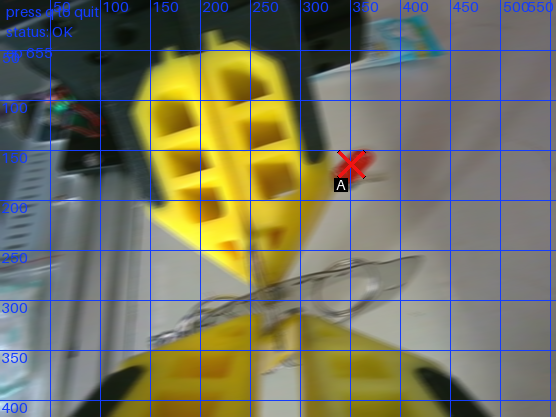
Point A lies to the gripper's right.
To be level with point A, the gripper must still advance 10.1 in.
